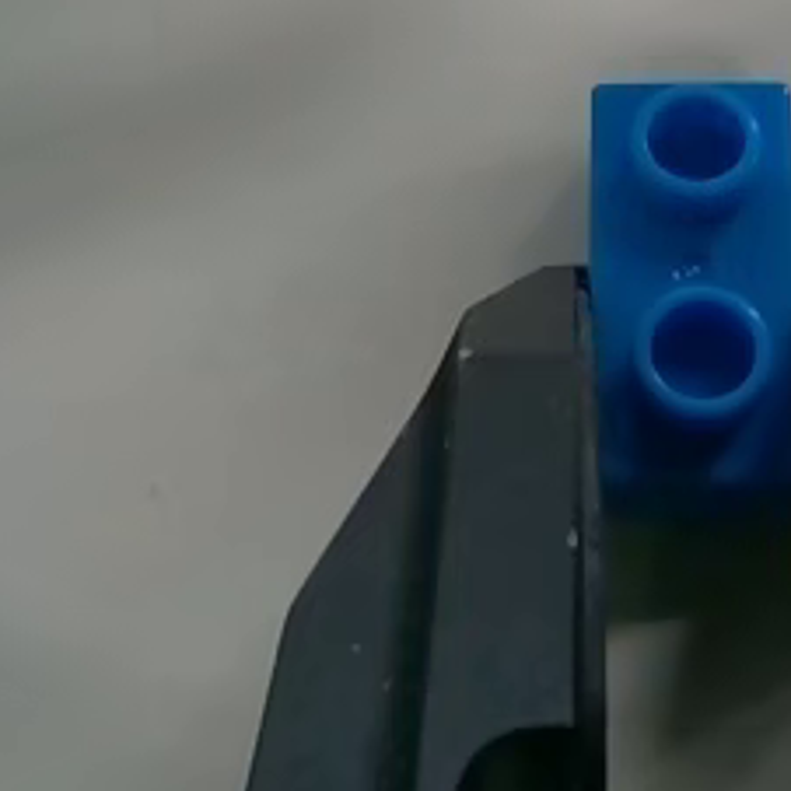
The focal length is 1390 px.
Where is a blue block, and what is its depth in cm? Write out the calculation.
Location: (694, 190)
Edges: (690, 81), (703, 512)
Span in pixels = √((703 - 690)² + (512 - 81)²) = 431 px
Actual span ≈ 3.0 cm
Distance from the camera = focal length × actual span / span in pixels = 1390 × 3.0 / 431 = 9.7 cm
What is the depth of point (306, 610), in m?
0.07
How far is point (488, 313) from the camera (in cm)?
8.6
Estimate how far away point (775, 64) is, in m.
0.13
